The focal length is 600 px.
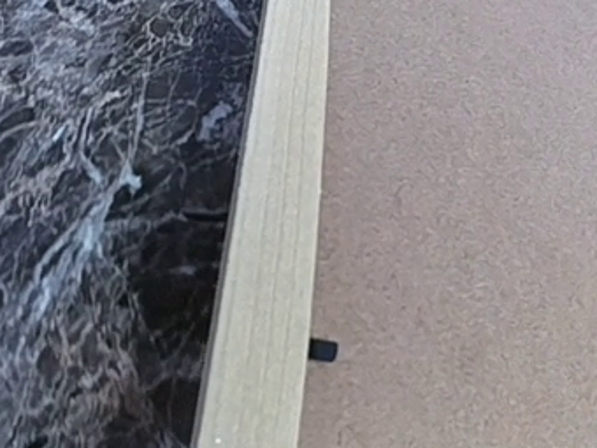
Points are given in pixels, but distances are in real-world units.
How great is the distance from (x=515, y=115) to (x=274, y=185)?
0.09 m

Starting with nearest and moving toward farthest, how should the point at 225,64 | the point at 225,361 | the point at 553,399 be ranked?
the point at 225,361
the point at 553,399
the point at 225,64

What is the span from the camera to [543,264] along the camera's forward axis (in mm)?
156

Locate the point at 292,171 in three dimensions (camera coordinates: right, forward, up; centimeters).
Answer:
(-0.1, 13.3, 1.2)

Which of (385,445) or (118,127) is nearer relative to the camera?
(385,445)

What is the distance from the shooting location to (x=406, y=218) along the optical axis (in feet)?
0.50

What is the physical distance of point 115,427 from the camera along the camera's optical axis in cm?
12.1

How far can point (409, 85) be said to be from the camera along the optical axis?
177mm

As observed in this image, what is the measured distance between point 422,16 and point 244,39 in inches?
2.39

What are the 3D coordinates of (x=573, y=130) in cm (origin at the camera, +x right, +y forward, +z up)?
(9.1, 18.5, 3.2)

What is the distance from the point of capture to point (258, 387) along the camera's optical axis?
0.11 meters

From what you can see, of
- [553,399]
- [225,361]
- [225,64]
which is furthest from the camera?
[225,64]

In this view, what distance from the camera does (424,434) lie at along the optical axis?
0.414 feet

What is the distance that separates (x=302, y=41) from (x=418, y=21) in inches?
2.31

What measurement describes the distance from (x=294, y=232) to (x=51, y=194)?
6.5 cm

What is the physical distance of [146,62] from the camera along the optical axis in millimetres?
174

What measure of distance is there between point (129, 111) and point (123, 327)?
6.4cm

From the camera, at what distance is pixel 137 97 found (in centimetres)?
16.6

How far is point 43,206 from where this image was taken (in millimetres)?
142

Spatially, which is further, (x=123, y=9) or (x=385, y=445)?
(x=123, y=9)

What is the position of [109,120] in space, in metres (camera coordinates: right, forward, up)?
(-0.052, 0.160, 0.029)

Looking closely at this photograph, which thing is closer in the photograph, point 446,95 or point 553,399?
point 553,399

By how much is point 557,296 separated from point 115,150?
12.5 cm
